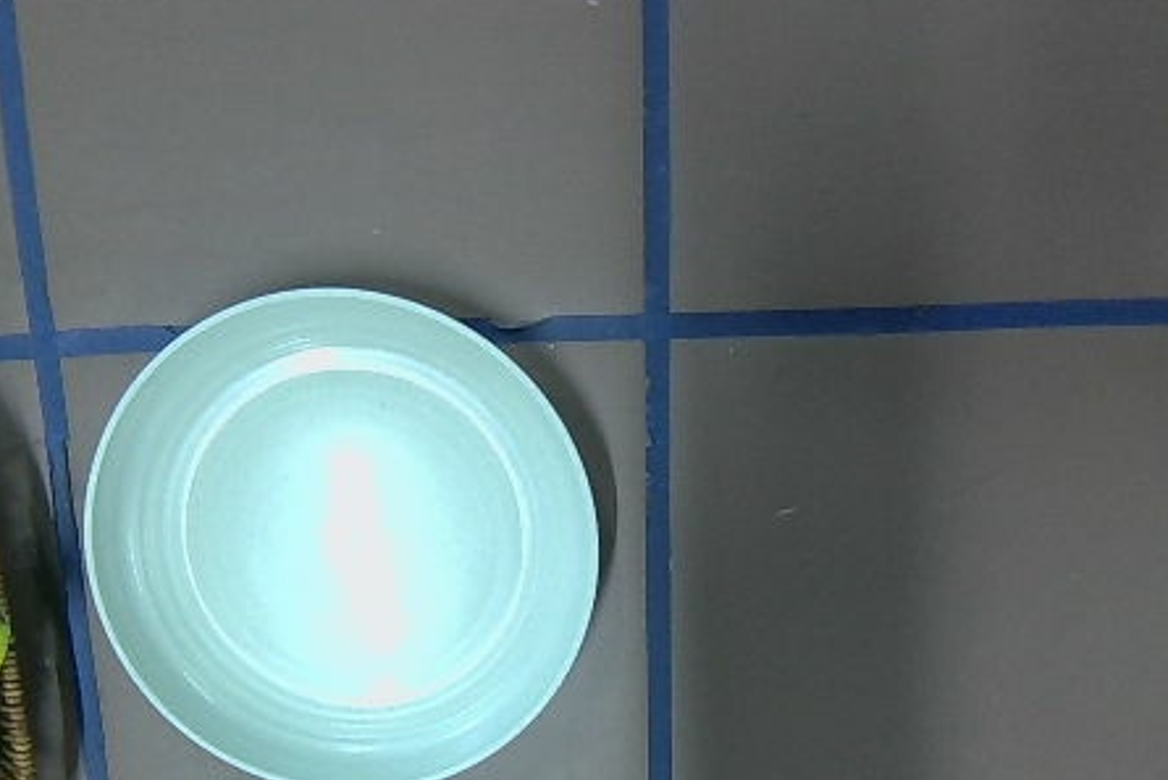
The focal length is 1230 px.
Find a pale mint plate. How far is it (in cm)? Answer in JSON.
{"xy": [345, 539], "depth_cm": 48.4}
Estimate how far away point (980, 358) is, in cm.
46.6
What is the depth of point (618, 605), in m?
0.49
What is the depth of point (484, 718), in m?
0.49
